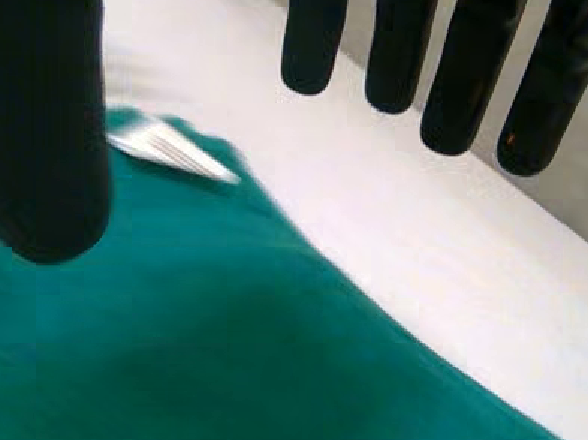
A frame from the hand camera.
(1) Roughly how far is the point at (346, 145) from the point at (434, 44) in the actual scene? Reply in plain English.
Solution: Roughly 27.3 cm in a straight line.
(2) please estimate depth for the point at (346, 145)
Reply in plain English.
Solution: Roughly 52.4 cm.
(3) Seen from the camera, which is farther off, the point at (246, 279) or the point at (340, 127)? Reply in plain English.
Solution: The point at (340, 127) is further away.
